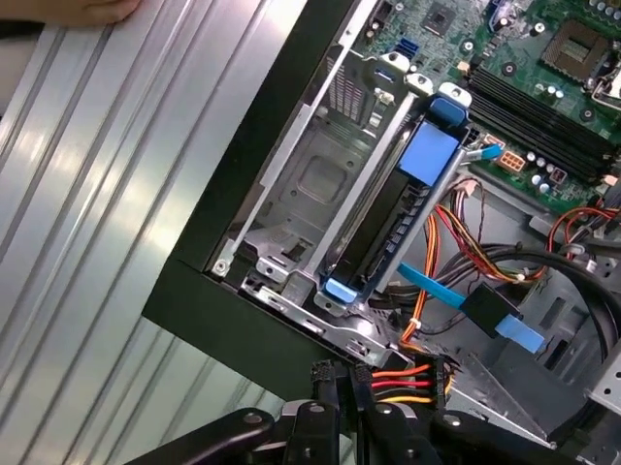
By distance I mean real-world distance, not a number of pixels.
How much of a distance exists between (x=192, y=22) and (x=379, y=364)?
338mm

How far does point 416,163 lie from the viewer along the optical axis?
19.3 centimetres

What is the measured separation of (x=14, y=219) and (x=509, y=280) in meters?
0.454

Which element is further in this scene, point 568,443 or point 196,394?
point 196,394

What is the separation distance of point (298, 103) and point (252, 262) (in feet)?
0.260

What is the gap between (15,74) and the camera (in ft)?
1.214

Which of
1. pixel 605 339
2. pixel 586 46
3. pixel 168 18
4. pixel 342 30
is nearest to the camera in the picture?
pixel 342 30

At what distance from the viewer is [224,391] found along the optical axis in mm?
375

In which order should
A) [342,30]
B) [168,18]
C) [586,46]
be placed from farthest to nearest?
[168,18] → [586,46] → [342,30]

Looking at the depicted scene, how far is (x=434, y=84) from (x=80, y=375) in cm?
43.6

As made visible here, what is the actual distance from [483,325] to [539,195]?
23.7 cm

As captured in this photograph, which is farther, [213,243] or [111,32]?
[111,32]

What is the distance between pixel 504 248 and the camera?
0.290 m

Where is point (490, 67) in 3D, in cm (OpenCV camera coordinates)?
(15.0, -14.2, 31.7)

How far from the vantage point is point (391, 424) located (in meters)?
0.102

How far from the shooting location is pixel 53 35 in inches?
14.09

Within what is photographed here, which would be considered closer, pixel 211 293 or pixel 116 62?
pixel 211 293

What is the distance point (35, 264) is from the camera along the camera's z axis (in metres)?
0.378

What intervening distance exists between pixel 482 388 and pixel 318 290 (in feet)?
0.511

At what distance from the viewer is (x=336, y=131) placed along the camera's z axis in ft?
1.128

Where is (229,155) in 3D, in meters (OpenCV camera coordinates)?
(-0.038, -0.039, 0.182)

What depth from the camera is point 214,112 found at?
1.163 feet

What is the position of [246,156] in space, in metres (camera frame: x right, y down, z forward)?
(-0.030, -0.038, 0.182)
